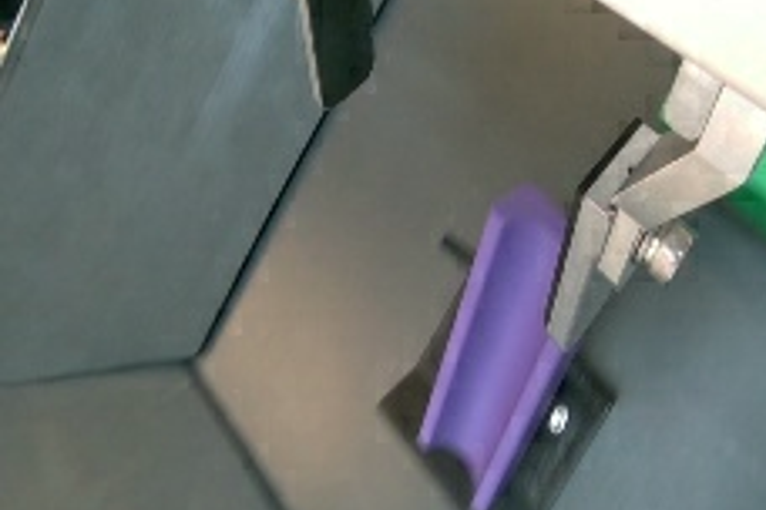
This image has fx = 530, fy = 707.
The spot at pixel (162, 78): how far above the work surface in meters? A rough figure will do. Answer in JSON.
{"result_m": 0.08}
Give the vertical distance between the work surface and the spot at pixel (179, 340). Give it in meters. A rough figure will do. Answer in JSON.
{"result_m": 0.02}
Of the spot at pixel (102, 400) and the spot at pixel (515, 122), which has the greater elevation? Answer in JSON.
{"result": "spot at pixel (102, 400)"}
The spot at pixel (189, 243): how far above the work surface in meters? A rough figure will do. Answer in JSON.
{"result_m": 0.04}
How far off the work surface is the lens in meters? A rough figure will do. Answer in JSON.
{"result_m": 0.37}
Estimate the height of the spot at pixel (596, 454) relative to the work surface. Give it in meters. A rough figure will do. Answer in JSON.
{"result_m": 0.00}
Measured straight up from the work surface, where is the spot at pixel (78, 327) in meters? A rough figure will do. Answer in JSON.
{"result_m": 0.07}
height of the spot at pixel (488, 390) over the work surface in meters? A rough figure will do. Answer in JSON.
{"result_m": 0.05}
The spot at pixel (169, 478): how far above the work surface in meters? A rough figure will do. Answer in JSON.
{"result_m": 0.04}
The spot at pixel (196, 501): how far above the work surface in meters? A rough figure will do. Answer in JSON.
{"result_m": 0.04}
